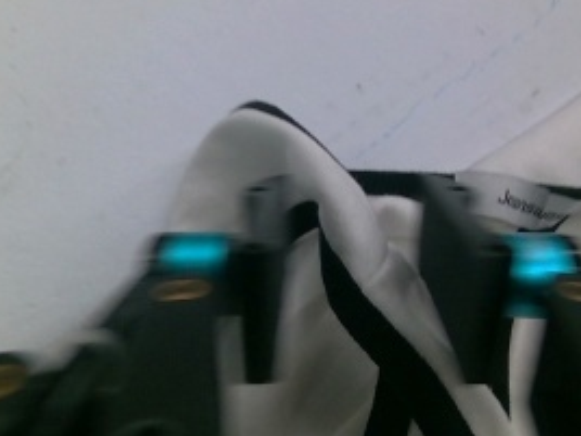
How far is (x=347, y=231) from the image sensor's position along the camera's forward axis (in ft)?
0.423

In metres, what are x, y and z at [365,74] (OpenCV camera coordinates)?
(0.030, -0.057, 0.186)

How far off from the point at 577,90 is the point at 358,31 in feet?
0.336

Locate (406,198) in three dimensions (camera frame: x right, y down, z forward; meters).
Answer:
(0.039, -0.007, 0.156)

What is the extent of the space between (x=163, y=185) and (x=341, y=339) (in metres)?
0.072

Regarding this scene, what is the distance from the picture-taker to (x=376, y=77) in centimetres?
18.6

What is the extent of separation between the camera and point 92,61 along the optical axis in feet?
0.550

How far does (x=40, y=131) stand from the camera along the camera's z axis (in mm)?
151

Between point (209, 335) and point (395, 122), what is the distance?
13.4cm

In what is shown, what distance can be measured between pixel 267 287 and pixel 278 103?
0.106 metres

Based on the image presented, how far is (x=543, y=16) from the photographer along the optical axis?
0.228 m

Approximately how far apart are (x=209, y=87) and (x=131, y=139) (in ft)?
0.115

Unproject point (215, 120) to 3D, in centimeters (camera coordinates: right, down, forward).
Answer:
(-2.6, -3.4, 16.4)

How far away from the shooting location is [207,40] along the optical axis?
0.596ft

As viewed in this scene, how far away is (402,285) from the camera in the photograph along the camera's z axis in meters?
0.127

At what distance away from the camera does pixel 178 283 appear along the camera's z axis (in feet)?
0.244

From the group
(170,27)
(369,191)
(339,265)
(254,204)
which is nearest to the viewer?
(254,204)

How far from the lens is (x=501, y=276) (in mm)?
78

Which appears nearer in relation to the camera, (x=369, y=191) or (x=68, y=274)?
(x=68, y=274)

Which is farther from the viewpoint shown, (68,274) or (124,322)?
(68,274)

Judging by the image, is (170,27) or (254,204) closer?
(254,204)

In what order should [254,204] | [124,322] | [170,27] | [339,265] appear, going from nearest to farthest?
[124,322] → [254,204] → [339,265] → [170,27]

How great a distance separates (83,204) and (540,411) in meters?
0.126
